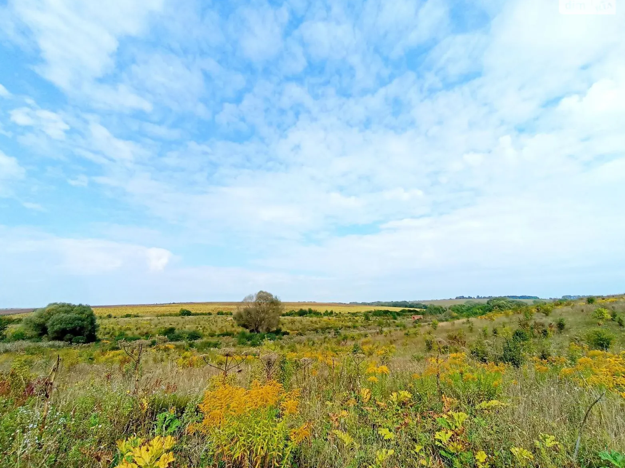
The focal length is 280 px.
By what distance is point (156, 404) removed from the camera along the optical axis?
449cm

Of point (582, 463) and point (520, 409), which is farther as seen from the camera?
point (520, 409)

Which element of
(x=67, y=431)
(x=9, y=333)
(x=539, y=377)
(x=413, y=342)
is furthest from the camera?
(x=9, y=333)

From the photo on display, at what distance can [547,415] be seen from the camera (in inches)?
161

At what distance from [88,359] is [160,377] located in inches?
387

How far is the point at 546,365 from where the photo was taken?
7714mm

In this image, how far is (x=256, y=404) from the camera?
276 cm

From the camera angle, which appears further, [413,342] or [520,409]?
[413,342]

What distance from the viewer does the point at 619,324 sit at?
43.4 feet

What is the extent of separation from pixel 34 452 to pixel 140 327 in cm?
4659

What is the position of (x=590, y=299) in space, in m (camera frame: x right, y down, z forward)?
(20.62, 4.96, 20.97)

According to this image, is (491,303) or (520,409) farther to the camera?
(491,303)

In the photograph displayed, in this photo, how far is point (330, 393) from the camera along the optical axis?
17.6ft

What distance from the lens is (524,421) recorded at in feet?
12.5

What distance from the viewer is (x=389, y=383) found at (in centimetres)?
617

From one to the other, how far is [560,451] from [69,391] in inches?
271

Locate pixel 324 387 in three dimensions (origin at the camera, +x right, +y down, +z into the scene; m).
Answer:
(0.25, 3.12, 5.70)

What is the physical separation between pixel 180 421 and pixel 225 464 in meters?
1.51

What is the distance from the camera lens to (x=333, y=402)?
4.84 metres

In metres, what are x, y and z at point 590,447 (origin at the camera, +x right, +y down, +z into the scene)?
(3.10, 2.40, 3.16)

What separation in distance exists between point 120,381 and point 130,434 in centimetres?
252

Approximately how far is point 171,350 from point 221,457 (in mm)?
15456

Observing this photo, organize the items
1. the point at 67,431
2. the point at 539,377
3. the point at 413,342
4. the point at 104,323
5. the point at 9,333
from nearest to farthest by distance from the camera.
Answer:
the point at 67,431
the point at 539,377
the point at 413,342
the point at 9,333
the point at 104,323
